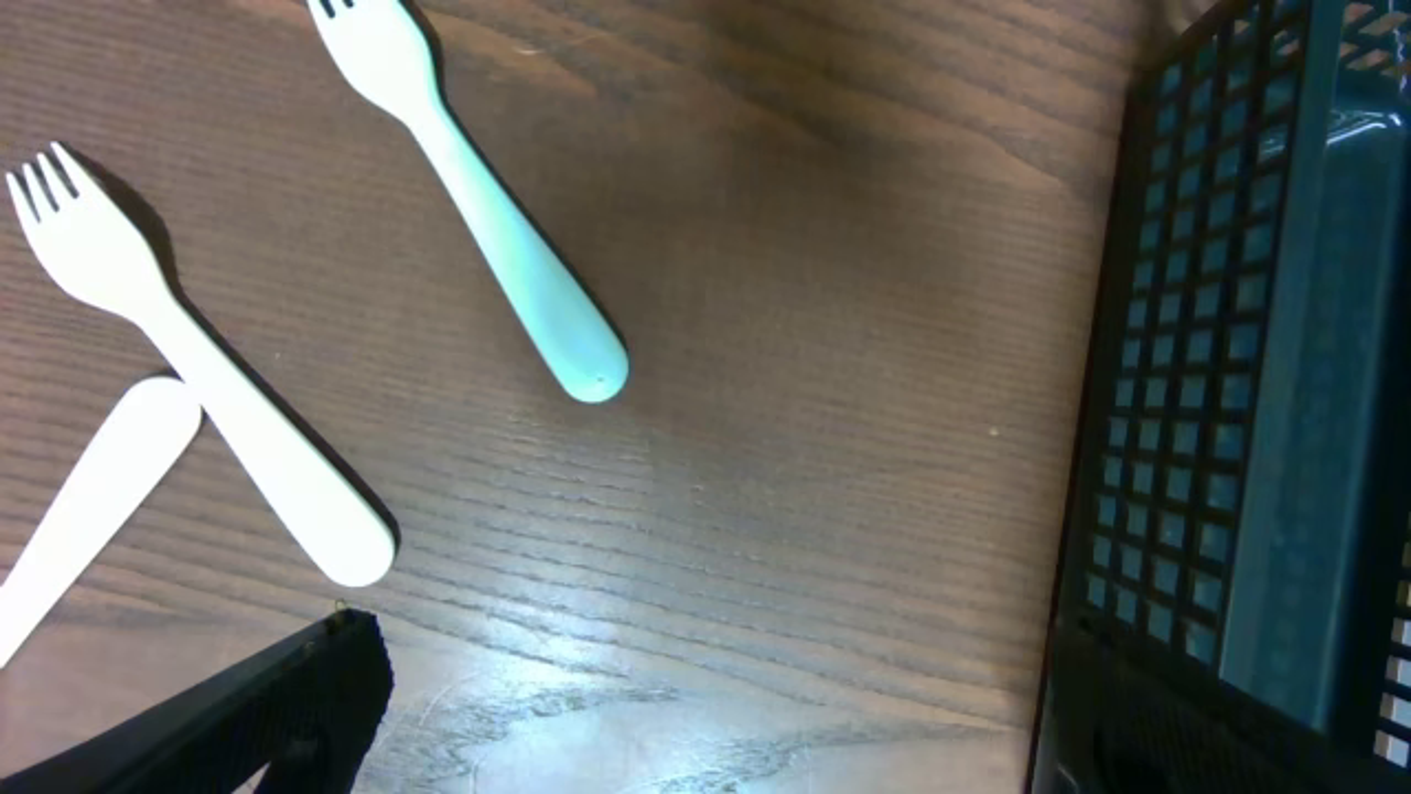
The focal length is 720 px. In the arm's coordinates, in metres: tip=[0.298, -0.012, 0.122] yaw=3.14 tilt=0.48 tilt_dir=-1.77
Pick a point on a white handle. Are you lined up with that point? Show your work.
White handle: at (148, 428)
Where the gripper would land: (664, 511)
Offset right in the picture: about -0.155 m
Offset up in the picture: about 0.026 m
Picture right, in the arm's axes = (cos(yaw), sin(yaw)) = (cos(3.14), sin(3.14)) = (-1.000, 0.002)
Picture up, in the arm's axes = (-sin(yaw), cos(yaw)) = (-0.002, -1.000)
Move = offset right * picture right + offset up * picture up = -0.155 * (-1.000, 0.002) + 0.026 * (-0.002, -1.000) = (0.155, -0.026) m
New position = tip + move = (0.298, -0.012) + (0.155, -0.026) = (0.453, -0.038) m
Length of the move = sqrt(0.155^2 + (-0.026)^2) = 0.157 m
Lined up (within 0.02 m)? 0.157 >= 0.02, so no
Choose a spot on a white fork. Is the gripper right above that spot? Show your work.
White fork: at (91, 245)
Where the gripper would land: (664, 511)
Offset right in the picture: about -0.168 m
Offset up in the picture: about 0.079 m
Picture right, in the arm's axes = (cos(yaw), sin(yaw)) = (cos(3.14), sin(3.14)) = (-1.000, 0.002)
Picture up, in the arm's axes = (-sin(yaw), cos(yaw)) = (-0.002, -1.000)
Move = offset right * picture right + offset up * picture up = -0.168 * (-1.000, 0.002) + 0.079 * (-0.002, -1.000) = (0.168, -0.079) m
New position = tip + move = (0.298, -0.012) + (0.168, -0.079) = (0.466, -0.091) m
Length of the move = sqrt(0.168^2 + (-0.079)^2) = 0.186 m
Lined up (within 0.02 m)? 0.186 >= 0.02, so no
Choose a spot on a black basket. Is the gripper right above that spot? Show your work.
Black basket: at (1237, 572)
Where the gripper would land: (664, 511)
Offset right in the picture: about 0.125 m
Offset up in the picture: about -0.003 m
Picture right, in the arm's axes = (cos(yaw), sin(yaw)) = (cos(3.14), sin(3.14)) = (-1.000, 0.002)
Picture up, in the arm's axes = (-sin(yaw), cos(yaw)) = (-0.002, -1.000)
Move = offset right * picture right + offset up * picture up = 0.125 * (-1.000, 0.002) + (-0.003) * (-0.002, -1.000) = (-0.125, 0.003) m
New position = tip + move = (0.298, -0.012) + (-0.125, 0.003) = (0.173, -0.009) m
Length of the move = sqrt((-0.125)^2 + 0.003^2) = 0.125 m
Lined up (within 0.02 m)? 0.125 >= 0.02, so no
